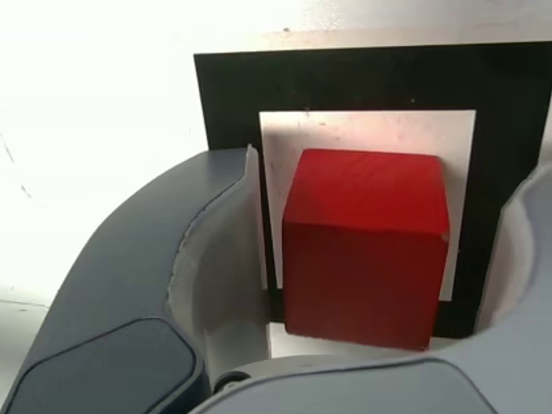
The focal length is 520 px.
From the camera's point of view, is the point at x=239, y=9 more than 0.3 metres away?
No.
The red cube near x=368, y=245 is how far from the camera? Reply in plain English.
Estimated at 0.126 metres.
the depth at the point at x=390, y=170? Reply in plain English.
Around 0.145 metres.
